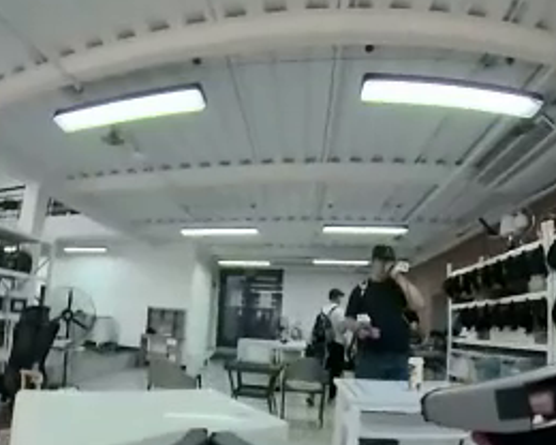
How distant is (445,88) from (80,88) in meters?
2.542

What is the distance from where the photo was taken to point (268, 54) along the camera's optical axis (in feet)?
7.142

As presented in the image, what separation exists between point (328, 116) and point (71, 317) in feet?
12.588

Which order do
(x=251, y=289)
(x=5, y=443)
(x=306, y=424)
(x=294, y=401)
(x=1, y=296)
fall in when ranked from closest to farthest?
(x=5, y=443)
(x=1, y=296)
(x=306, y=424)
(x=294, y=401)
(x=251, y=289)

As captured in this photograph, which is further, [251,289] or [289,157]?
[251,289]

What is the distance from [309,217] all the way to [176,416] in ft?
15.079

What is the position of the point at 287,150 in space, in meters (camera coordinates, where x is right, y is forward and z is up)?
(0.112, 3.503, 0.770)

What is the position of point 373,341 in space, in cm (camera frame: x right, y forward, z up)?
(68.1, 214.2, -79.9)

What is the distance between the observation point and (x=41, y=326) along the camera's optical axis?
80.96 inches

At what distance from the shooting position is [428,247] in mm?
5255

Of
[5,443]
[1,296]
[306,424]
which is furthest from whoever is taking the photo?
[306,424]

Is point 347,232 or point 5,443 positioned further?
point 347,232

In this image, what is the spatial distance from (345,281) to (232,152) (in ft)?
8.550

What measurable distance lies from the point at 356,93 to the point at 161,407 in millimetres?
2668

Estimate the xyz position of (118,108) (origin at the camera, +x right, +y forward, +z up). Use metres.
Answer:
(-1.058, 2.012, 0.827)

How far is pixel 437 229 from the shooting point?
5.054 metres

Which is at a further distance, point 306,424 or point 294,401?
point 294,401

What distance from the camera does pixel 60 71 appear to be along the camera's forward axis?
1.849m

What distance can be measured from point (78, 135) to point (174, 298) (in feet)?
8.655

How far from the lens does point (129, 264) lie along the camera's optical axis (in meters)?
4.576

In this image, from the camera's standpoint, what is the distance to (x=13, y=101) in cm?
197.1

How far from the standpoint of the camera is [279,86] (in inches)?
99.33

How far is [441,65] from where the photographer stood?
2.239 m
